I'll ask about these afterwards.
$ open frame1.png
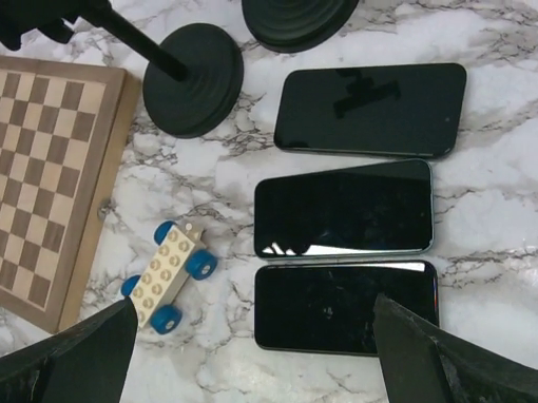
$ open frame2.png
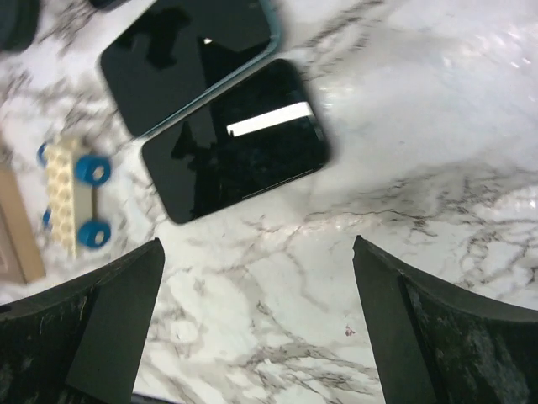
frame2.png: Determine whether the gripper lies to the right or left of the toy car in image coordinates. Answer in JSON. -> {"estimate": "right"}
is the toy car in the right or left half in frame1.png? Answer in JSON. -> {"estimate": "left"}
